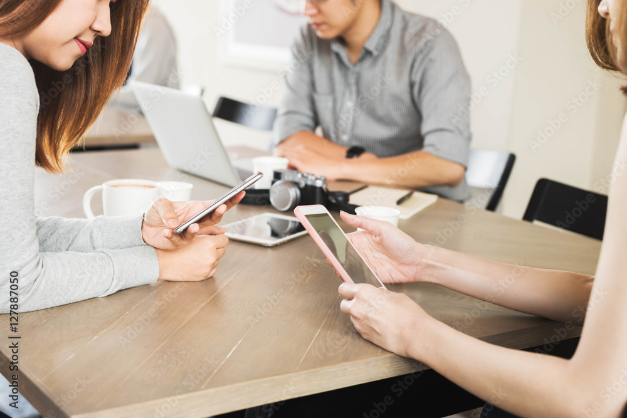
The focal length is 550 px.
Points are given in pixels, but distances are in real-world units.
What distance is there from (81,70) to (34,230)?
463 mm

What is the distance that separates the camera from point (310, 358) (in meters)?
0.67

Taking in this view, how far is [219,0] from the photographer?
4469mm

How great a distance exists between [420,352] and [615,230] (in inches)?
10.5

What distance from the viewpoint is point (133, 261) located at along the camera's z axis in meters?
0.85

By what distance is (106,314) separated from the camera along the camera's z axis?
2.48ft

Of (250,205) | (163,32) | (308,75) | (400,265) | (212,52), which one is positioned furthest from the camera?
(212,52)

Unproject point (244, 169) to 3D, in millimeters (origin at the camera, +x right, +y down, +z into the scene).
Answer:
(-211, -120, 1661)

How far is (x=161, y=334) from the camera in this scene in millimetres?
709

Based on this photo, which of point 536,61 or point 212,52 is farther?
point 212,52

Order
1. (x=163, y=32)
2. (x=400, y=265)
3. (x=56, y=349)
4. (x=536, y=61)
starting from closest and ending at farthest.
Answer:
(x=56, y=349) < (x=400, y=265) < (x=536, y=61) < (x=163, y=32)

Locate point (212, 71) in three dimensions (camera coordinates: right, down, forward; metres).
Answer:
(-0.86, -1.17, 4.64)

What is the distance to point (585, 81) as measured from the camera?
2.49 m

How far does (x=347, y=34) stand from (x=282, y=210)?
915 millimetres

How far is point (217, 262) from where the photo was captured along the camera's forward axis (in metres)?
0.95

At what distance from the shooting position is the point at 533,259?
1072mm

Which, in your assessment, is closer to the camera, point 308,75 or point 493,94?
point 308,75

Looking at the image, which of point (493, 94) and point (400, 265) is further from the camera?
point (493, 94)

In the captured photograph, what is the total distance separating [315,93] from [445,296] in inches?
52.6

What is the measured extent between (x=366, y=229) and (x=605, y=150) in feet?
6.48

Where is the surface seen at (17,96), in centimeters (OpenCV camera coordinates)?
(-39, -15, 72)

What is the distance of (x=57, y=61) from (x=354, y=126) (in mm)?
1276

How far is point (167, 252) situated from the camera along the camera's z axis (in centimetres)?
89
